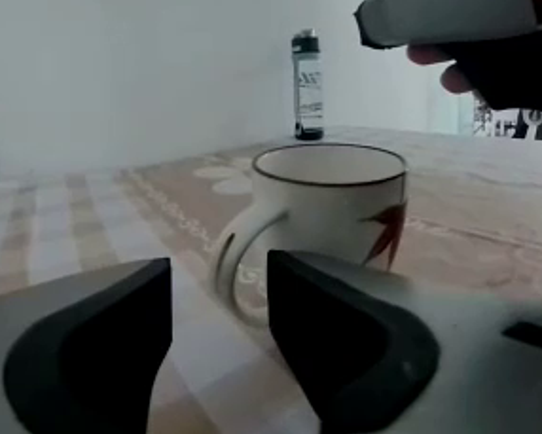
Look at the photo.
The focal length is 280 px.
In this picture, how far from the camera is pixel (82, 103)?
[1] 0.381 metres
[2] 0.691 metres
1
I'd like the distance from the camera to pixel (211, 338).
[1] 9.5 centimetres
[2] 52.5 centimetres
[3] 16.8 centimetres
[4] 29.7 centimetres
3
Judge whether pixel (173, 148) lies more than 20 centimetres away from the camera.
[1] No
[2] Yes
2
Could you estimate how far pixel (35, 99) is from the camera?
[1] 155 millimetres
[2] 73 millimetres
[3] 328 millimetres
3
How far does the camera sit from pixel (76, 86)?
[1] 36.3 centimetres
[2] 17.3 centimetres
1
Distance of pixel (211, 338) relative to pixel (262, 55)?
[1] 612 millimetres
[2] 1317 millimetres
1
